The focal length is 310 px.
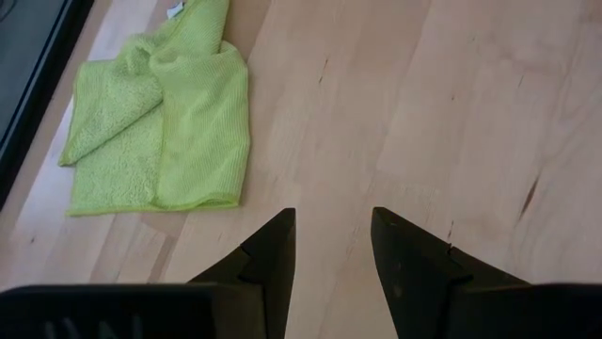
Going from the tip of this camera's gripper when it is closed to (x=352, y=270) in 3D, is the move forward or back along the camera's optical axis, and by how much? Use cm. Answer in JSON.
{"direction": "forward", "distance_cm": 10.7}

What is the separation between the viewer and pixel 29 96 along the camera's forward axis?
1.118 feet

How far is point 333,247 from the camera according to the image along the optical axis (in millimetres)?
223

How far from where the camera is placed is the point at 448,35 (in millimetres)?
227

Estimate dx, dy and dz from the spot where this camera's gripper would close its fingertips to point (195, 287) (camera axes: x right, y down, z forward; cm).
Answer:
(-2.3, -0.5, -7.3)

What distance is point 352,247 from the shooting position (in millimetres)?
219

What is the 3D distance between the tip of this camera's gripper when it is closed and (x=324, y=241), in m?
0.121

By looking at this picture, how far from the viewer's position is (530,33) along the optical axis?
0.688 feet

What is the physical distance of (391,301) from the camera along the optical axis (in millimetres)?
88

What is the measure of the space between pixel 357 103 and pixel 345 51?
0.157 feet

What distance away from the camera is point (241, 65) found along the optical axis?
0.871 feet

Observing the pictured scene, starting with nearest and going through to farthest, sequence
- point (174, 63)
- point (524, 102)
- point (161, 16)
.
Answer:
1. point (524, 102)
2. point (174, 63)
3. point (161, 16)

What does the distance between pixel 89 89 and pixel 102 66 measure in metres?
0.029

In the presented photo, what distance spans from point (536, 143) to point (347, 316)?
170 millimetres

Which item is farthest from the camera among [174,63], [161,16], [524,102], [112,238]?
[161,16]

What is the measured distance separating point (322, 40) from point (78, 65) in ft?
0.960

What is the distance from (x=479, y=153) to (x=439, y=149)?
0.025 m

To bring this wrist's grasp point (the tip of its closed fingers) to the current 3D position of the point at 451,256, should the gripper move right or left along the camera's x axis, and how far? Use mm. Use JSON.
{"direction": "right", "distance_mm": 23}

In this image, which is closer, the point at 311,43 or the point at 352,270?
the point at 352,270

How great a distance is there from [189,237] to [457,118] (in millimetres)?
233

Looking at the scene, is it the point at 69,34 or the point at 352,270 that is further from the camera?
the point at 69,34

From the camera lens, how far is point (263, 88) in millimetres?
268

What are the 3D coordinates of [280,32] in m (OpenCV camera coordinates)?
(-0.021, -0.127, 0.274)

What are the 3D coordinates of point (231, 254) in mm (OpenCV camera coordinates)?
(-17, 19, 72)

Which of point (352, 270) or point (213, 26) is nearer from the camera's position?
point (352, 270)

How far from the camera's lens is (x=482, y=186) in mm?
201

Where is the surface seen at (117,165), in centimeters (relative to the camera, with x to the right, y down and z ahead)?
(-18.5, -0.7, 30.0)
